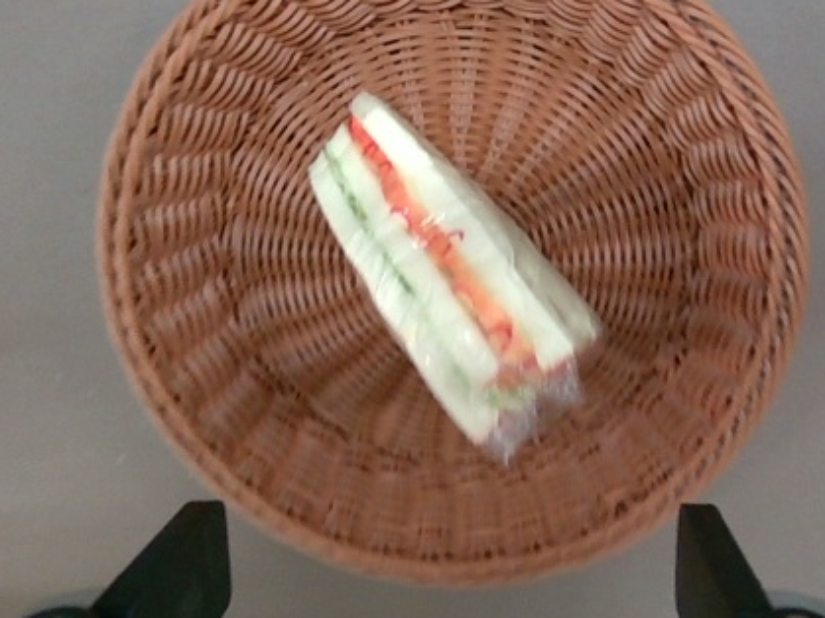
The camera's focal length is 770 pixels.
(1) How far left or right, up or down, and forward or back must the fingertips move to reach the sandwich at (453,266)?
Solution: Left: 9 mm; up: 35 mm; forward: 113 mm.
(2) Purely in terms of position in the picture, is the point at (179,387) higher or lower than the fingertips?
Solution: Higher.
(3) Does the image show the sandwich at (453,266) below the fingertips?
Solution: No.
